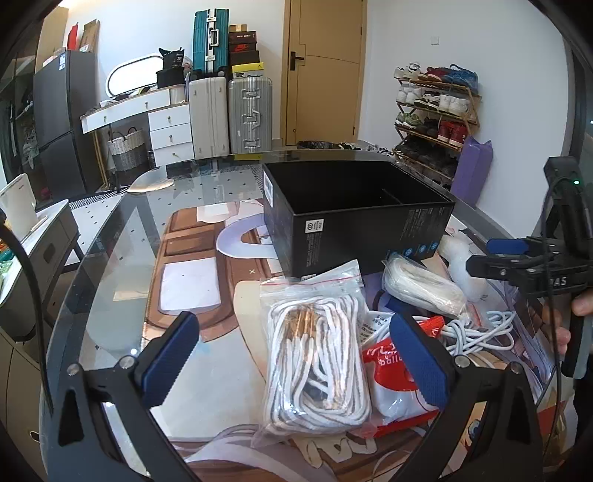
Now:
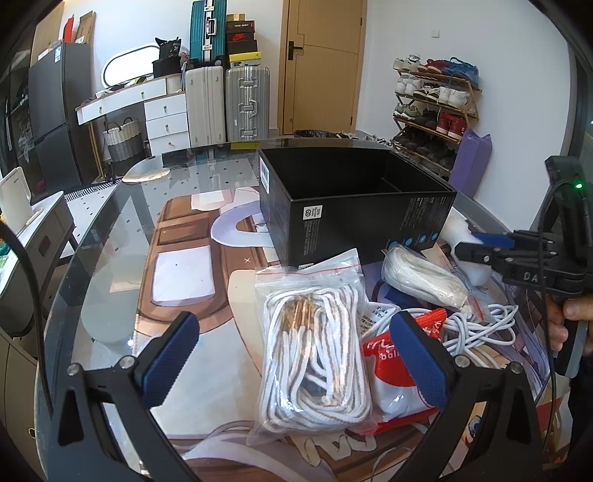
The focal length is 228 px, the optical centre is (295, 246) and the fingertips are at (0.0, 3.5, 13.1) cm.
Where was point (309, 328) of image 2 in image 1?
[311, 336]
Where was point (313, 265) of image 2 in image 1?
[316, 276]
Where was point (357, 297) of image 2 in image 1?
[358, 306]
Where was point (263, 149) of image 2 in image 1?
[267, 164]
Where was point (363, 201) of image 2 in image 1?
[363, 214]
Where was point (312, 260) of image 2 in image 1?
[314, 271]
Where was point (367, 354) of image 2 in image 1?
[367, 360]
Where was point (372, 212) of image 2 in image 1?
[372, 225]
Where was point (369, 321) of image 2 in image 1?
[369, 329]
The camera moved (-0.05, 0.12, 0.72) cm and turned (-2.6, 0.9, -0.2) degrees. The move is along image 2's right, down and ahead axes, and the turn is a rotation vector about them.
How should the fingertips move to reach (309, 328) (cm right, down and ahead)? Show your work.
In image 1: (311, 336)
Lens distortion: small
Corrected for the turn = (311, 336) rotated by (2.6, -0.9, 0.2) degrees = (307, 324)
Shift in y = 324 - 328 = -4 px, too small to triangulate
Estimated depth ≈ 12.3 cm
Right of the camera ≈ 0.8 cm
Down from the camera ≈ 4.6 cm
From the fingertips = (right, down, depth) - fingertips = (0.8, 4.6, 12.3) - (0.0, 3.5, 13.1) = (0.8, 1.1, -0.8) cm
Between the fingers? yes
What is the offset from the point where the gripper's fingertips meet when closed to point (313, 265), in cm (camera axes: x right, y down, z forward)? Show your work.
In image 1: (316, 276)
Lens distortion: small
Corrected for the turn = (316, 276) rotated by (2.6, -0.9, 0.2) degrees = (312, 266)
Shift in x = 312 - 313 = -1 px, too small to triangulate
Estimated depth ≈ 17.5 cm
Right of the camera = (x - centre x) · depth / focal length = (313 - 295) · 17.5 / 228 = 1.4 cm
Down from the camera = (y - centre y) · depth / focal length = (265 - 246) · 17.5 / 228 = 1.5 cm
From the fingertips = (right, down, depth) - fingertips = (1.4, 1.5, 17.5) - (0.0, 3.5, 13.1) = (1.4, -2.0, 4.4) cm
Between the fingers? no
